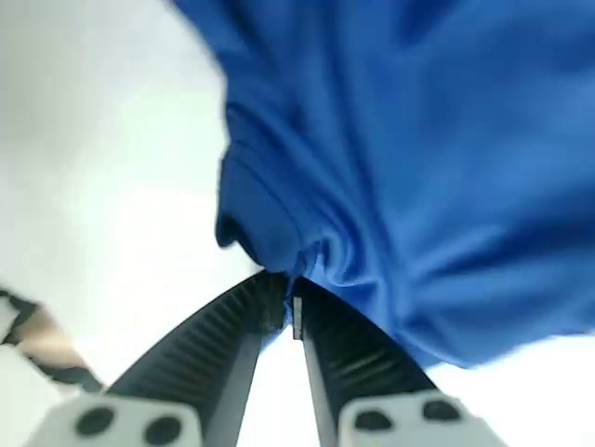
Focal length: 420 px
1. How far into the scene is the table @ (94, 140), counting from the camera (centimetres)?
14.4cm
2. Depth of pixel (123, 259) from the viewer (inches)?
6.6in
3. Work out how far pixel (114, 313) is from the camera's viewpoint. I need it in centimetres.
18.1cm
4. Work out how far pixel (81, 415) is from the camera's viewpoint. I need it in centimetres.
7.3cm
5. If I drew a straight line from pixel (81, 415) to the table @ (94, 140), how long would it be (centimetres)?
9.8cm
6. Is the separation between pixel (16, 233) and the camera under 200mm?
yes
